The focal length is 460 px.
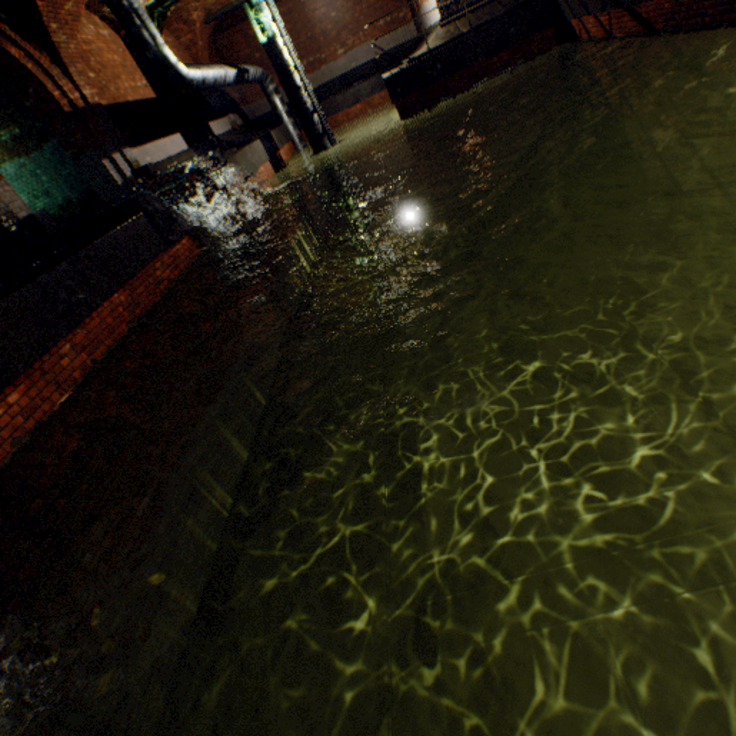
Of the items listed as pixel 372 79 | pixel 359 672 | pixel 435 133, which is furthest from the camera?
pixel 372 79

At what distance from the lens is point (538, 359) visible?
8807 mm

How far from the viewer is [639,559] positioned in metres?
5.12

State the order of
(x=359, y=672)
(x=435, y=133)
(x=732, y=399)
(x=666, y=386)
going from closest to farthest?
(x=359, y=672) → (x=732, y=399) → (x=666, y=386) → (x=435, y=133)

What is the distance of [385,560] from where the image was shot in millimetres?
6578

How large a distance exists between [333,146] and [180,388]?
1187 centimetres

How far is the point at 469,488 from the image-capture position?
7.24 metres

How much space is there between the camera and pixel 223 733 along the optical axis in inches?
207

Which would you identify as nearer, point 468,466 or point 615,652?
point 615,652

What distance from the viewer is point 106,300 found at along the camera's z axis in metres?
6.71

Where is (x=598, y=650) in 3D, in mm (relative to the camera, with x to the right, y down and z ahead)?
(2471, 3026, 4753)

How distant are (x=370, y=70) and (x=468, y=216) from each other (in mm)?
13229

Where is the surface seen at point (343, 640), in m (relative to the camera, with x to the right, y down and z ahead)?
(-0.29, 3.46, 5.87)

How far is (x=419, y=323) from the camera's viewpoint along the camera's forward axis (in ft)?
39.8

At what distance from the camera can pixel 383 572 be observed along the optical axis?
643cm

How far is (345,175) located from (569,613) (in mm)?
15435

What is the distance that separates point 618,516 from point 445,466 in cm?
285

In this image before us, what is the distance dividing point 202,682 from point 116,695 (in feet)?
3.38

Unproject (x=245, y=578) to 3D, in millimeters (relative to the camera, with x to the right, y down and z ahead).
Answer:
(-1754, 3040, 6785)

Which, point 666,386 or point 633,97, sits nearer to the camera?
point 666,386

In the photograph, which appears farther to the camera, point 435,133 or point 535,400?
point 435,133

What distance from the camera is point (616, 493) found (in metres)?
5.98

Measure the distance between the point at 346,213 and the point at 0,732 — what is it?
16.1m
